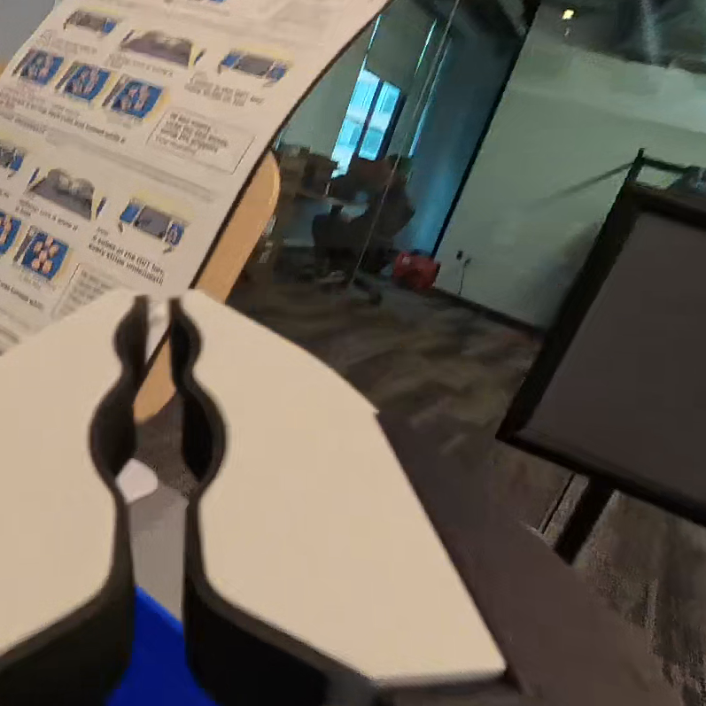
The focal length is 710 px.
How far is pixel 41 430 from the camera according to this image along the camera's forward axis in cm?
8.6

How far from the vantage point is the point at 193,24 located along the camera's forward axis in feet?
1.875

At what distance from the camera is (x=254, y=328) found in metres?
0.115

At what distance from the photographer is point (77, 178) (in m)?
0.530

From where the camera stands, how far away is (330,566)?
0.254 feet

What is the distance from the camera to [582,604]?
0.080m

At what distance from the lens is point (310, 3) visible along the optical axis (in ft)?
1.880

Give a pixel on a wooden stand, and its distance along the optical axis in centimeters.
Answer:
(259, 214), 49.4 centimeters
